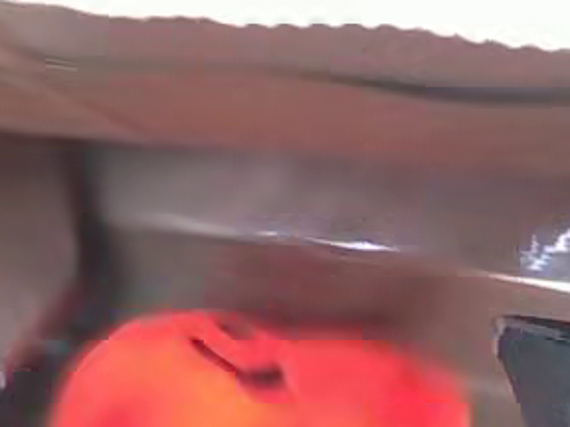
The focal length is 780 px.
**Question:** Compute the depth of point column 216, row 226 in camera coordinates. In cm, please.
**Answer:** 19.7 cm.

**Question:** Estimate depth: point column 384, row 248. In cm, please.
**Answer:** 18.4 cm.

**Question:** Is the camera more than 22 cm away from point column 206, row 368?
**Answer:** No.

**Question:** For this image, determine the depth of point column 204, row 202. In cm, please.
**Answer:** 19.9 cm.

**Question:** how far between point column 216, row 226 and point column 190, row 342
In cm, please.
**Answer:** 3.9 cm.

